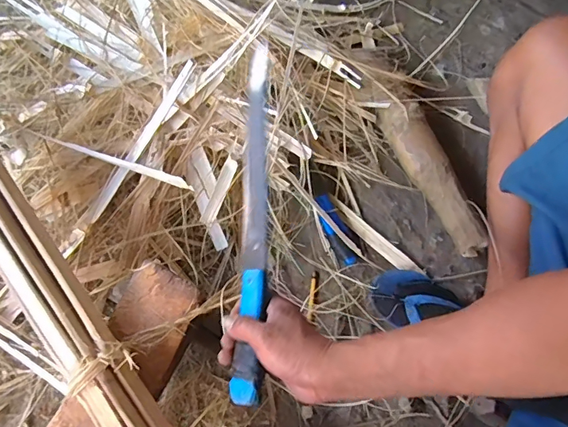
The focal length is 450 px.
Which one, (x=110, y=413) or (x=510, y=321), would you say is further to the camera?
(x=110, y=413)

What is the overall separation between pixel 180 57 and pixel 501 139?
1.848 ft

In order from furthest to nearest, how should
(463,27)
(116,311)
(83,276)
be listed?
(463,27)
(83,276)
(116,311)

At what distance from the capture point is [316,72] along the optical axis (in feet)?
2.88

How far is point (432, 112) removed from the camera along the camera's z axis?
86.8 cm

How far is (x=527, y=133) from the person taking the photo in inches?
19.25

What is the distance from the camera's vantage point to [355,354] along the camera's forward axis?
37.8 cm

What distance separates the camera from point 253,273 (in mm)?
460

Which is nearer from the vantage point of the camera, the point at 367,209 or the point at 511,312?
the point at 511,312

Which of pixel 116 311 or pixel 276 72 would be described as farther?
pixel 276 72

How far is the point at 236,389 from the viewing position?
44.2cm

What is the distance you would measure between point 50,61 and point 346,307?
704mm

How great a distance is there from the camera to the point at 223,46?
0.84 m

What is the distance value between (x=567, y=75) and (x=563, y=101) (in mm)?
26

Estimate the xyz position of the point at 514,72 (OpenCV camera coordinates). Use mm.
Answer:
(250, -153, 484)

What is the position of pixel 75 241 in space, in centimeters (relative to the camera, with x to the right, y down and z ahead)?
(-32.3, 4.4, 69.0)

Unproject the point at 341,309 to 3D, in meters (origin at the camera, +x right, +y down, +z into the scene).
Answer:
(0.087, 0.144, 0.672)

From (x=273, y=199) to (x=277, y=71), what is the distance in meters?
0.23

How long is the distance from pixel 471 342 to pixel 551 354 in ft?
0.18

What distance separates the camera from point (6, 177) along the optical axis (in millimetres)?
600

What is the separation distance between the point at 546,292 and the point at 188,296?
409 mm

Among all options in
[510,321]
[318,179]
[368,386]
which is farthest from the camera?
[318,179]

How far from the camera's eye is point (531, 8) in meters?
1.05
